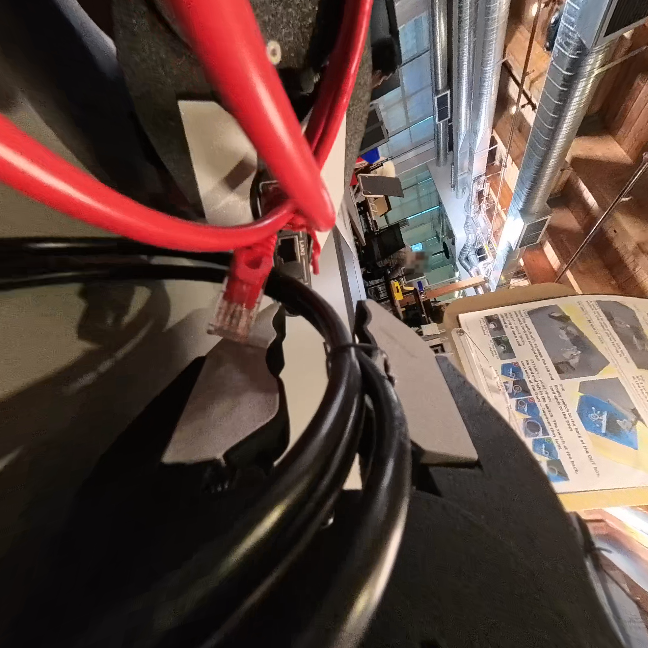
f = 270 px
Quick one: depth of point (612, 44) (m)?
Around 2.017 m
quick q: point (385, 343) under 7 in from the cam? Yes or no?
Yes
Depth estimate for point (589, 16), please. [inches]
Around 73.0 in
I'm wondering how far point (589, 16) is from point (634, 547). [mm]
Around 5999 mm
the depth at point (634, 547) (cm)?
Around 371.8 cm
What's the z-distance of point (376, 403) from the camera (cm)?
Around 6.9 cm
